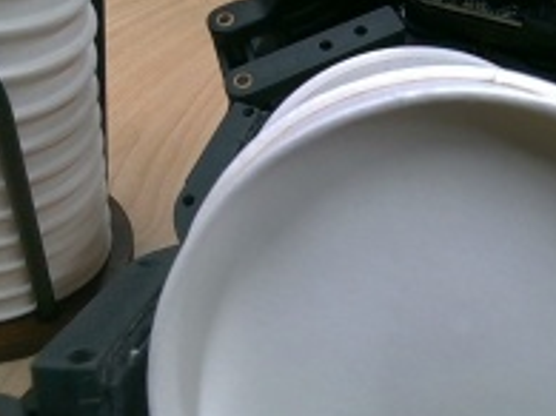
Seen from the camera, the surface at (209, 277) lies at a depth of 0.074m.
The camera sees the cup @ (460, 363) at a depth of 0.074m.
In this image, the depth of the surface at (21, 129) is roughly 0.195m.
